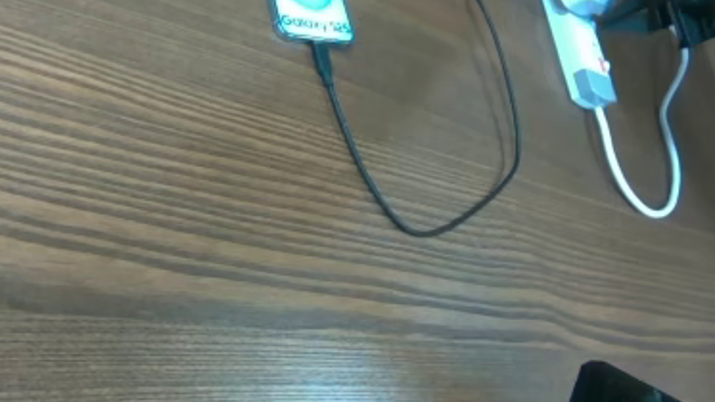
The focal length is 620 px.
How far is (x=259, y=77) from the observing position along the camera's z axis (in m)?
0.413

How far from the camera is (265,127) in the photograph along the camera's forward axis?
1.321ft

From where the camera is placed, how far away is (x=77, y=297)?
291 mm

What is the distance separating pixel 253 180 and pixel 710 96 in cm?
81.5

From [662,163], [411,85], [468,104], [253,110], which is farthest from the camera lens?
[662,163]

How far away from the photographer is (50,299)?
11.11 inches

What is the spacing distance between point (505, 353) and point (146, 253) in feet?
0.936

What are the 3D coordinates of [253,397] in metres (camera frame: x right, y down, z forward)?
(-0.057, 0.107, 0.338)

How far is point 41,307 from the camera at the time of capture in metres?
0.278

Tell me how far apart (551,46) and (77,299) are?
1.886 ft

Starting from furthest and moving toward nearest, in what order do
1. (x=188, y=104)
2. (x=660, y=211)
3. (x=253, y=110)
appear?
(x=660, y=211) → (x=253, y=110) → (x=188, y=104)

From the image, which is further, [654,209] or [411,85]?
[654,209]

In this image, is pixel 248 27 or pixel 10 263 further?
pixel 248 27

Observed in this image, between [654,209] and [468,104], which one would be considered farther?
[654,209]

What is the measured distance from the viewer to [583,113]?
2.273 feet

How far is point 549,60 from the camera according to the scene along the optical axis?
2.245ft

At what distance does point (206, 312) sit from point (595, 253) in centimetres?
40.8

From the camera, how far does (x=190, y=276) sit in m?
0.334

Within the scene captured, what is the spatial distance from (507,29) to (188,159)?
41.4 centimetres

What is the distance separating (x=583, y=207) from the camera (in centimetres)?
62.6

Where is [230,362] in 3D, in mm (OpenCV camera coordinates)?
(-69, 88, 335)

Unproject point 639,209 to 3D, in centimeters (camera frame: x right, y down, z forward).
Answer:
(28.9, 0.8, 69.0)

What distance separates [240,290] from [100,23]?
17.7 cm
